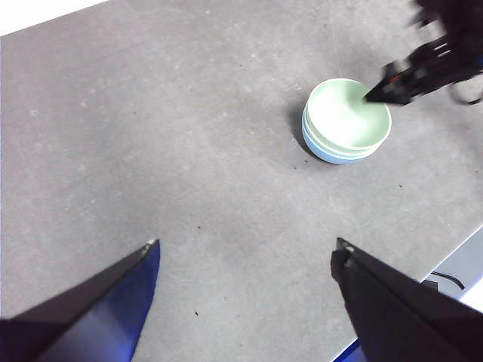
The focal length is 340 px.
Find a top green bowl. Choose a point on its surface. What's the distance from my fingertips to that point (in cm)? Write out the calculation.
Where the fingertips would meet: at (246, 250), depth ≈ 13.3 cm
Top green bowl: at (348, 122), depth ≈ 58.5 cm
Ahead = object depth − fingertip depth = 58.5 − 13.3 = 45.2 cm
Right of the fingertips ≈ 17.3 cm
Down from the fingertips ≈ -12.7 cm
Total distance = √(ahead² + right² + down²) = √(45.2² + 17.3² + (-12.7)²) = 50.0 cm
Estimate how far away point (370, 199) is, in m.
0.575
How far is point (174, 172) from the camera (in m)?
0.561
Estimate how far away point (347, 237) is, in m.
0.540
